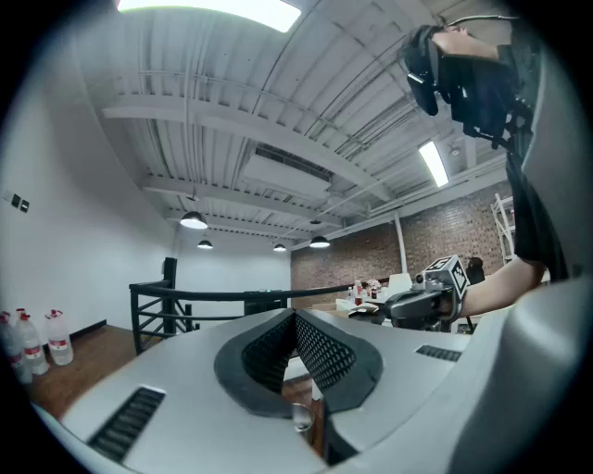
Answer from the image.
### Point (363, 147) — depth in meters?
1.8

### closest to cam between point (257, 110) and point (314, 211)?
point (257, 110)

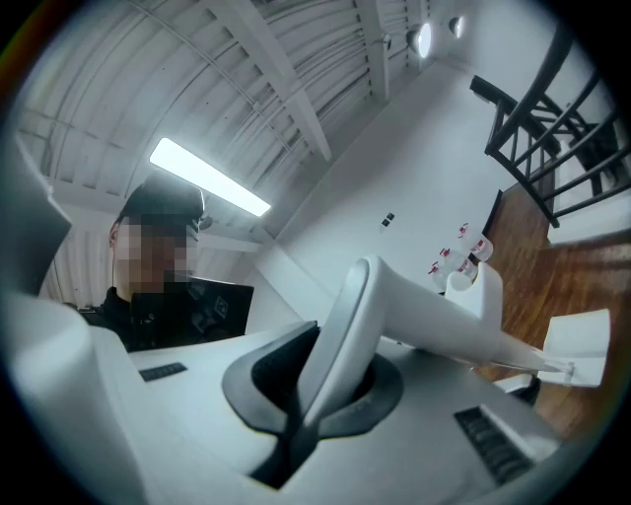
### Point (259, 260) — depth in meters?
2.4

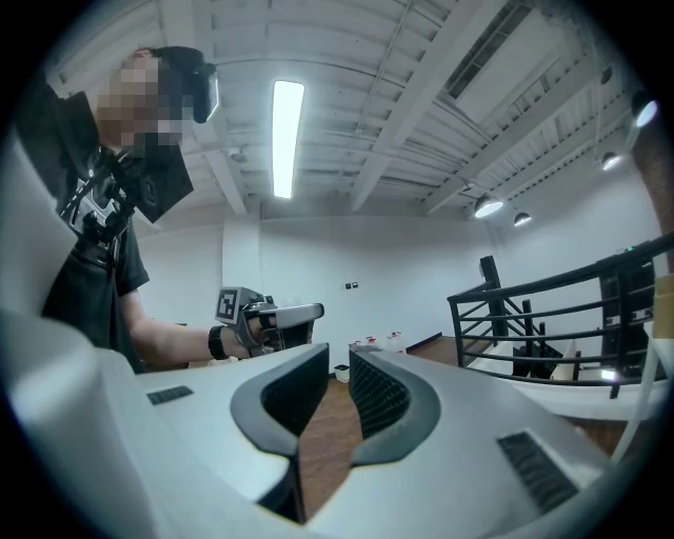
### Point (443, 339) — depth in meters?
2.5

